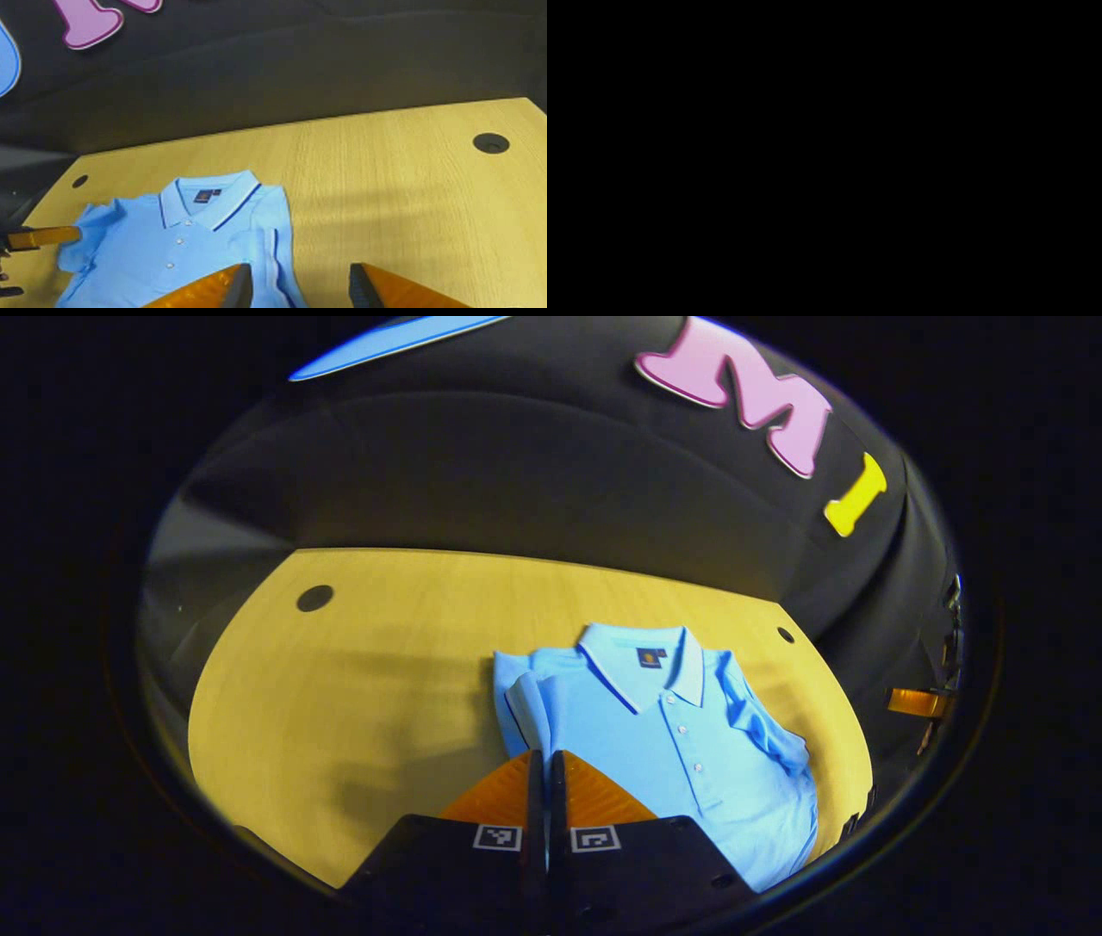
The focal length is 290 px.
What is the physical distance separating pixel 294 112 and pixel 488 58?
1.244 ft

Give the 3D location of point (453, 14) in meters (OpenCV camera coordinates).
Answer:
(0.255, -0.238, 0.298)

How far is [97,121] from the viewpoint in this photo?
55.1 centimetres

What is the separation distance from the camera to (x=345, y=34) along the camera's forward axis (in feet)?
1.199

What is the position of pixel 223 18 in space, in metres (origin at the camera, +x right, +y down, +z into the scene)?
(-0.074, -0.218, 0.354)

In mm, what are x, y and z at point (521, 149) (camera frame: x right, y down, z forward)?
(389, -15, 313)

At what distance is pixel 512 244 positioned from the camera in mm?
215

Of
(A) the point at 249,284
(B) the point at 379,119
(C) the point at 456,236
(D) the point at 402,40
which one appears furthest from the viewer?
(B) the point at 379,119

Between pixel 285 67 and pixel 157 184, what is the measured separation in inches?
13.18

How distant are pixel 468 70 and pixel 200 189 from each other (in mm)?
512

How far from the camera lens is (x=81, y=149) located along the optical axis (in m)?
0.639

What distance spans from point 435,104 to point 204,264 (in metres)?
0.496

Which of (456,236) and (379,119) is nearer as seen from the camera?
(456,236)

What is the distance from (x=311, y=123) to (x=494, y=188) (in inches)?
13.64

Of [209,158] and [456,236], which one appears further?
[209,158]

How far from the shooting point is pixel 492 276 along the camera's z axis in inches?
7.82

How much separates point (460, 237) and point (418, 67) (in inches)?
12.02

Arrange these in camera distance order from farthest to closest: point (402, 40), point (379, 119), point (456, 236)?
1. point (379, 119)
2. point (402, 40)
3. point (456, 236)

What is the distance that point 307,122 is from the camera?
1.758 ft

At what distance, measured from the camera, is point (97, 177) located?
61.7 cm

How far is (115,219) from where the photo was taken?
1.454 ft

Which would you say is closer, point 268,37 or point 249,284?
point 249,284

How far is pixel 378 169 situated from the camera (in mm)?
389
